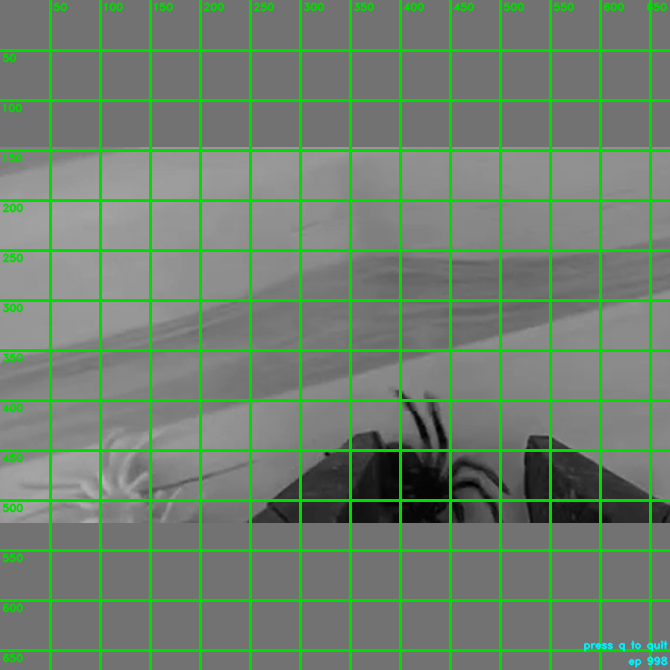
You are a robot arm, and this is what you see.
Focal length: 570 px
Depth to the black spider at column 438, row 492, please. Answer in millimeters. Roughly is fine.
104 mm.
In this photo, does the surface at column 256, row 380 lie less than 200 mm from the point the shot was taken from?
Yes.
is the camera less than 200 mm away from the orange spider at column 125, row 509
Yes.
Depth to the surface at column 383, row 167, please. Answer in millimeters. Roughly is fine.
114 mm.
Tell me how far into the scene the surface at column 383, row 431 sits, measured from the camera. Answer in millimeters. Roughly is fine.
107 mm.
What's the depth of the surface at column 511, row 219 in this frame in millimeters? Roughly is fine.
110 mm.
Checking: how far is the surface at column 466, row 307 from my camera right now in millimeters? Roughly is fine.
109 mm.
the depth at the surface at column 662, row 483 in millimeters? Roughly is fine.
101 mm.
